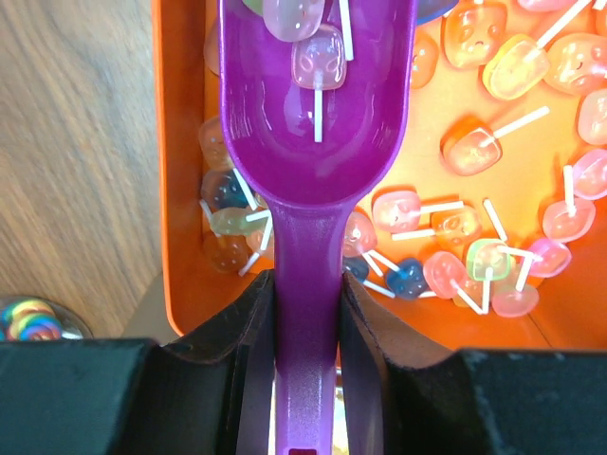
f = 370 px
- Please compare the spot at pixel (20, 305) and the spot at pixel (417, 82) and say which is nearer to the camera. Return JSON.
- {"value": "spot at pixel (417, 82)"}
- Given the spot at pixel (473, 317) and the spot at pixel (430, 149), return the one farther from the camera. Return JSON.
- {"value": "spot at pixel (473, 317)"}
- Find the distance between the spot at pixel (40, 264) and the spot at pixel (417, 82). Answer in millimetres. No need to be exact. Return JSON.
- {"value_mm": 209}
- I'd like the distance from the camera to the spot at pixel (52, 244). Answer in millimetres. No need to be exact. Return JSON.
- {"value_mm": 191}
- Could you tell me how far apart the spot at pixel (20, 305) and the spot at pixel (430, 149) really are? Answer in millimetres. No need to be exact. Return JSON.
- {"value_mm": 229}
- Camera distance of the spot at pixel (441, 314)? Answer in millimetres. No need to be exact. Return JSON.
- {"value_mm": 186}
- What distance is there between the spot at pixel (52, 244) and the spot at pixel (441, 314)? Answer in millimetres. No need to be exact. Return JSON.
- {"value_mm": 202}
- Please report the distance between the lens and the spot at pixel (40, 264). Answer in millimetres. No need to be exact. Return JSON.
- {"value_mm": 198}
